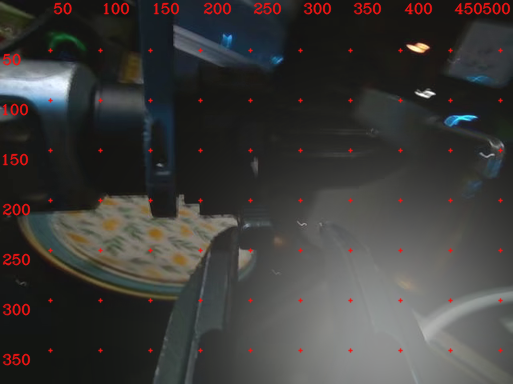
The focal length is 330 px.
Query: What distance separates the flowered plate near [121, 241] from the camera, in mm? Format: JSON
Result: {"value_mm": 283}
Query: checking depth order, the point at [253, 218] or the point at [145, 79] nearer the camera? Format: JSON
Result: {"value": "point at [145, 79]"}
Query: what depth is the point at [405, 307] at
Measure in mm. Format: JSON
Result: {"value_mm": 75}
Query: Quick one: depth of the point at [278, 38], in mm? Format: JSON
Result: {"value_mm": 558}
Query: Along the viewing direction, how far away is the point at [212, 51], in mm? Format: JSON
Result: {"value_mm": 516}
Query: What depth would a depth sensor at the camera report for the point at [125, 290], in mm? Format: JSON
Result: {"value_mm": 232}
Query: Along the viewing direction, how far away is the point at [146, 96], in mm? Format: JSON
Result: {"value_mm": 113}
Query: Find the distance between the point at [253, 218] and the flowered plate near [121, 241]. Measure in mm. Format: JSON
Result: {"value_mm": 197}
